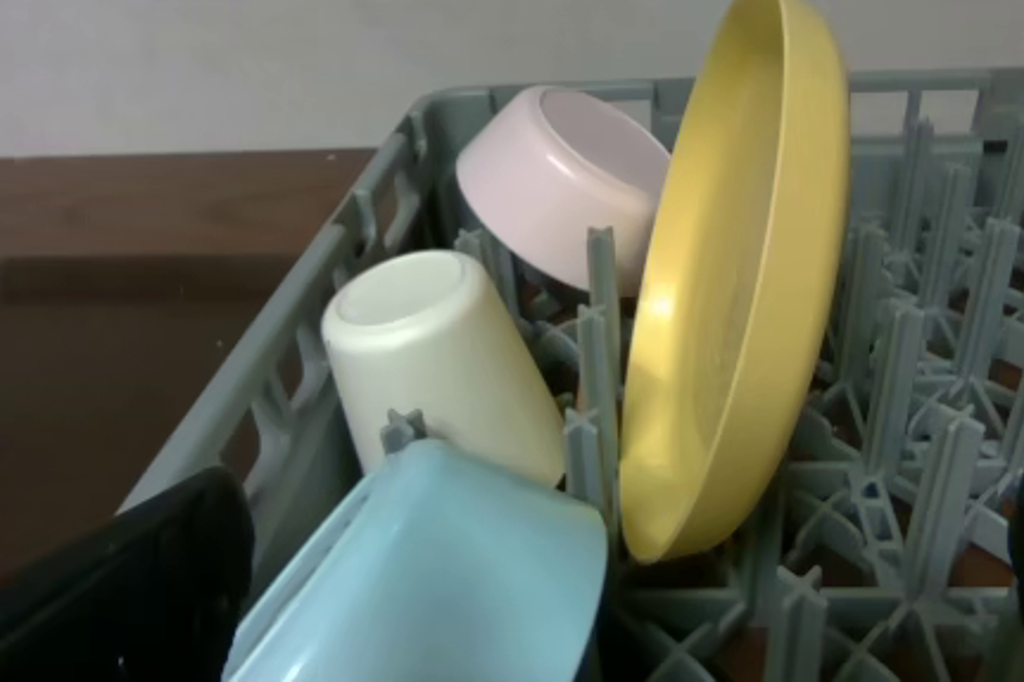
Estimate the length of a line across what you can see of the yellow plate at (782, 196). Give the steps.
Real size ~ 14.3 cm
Edge pixels: (678, 555), (800, 3)
Apparent size = sqrt((800 - 678)**2 + (555 - 3)**2) = 565 px
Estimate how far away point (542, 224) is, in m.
0.338
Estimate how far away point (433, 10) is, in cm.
57.6
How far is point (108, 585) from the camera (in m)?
0.070
